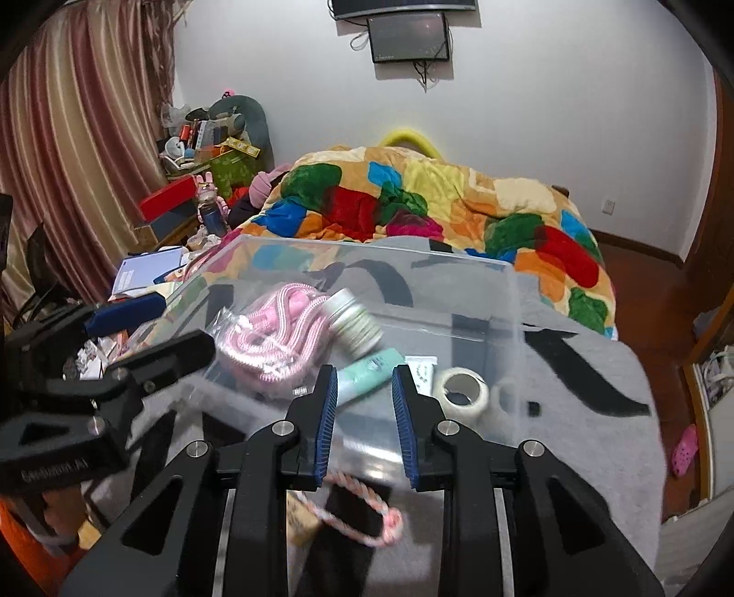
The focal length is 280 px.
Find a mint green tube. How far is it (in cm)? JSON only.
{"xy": [371, 374], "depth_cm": 20.4}
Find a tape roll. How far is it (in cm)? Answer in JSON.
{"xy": [460, 392], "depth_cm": 17.9}
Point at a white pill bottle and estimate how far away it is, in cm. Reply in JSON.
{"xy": [356, 323], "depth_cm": 22.3}
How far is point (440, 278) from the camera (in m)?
0.22
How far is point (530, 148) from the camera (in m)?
1.19
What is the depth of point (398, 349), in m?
0.24
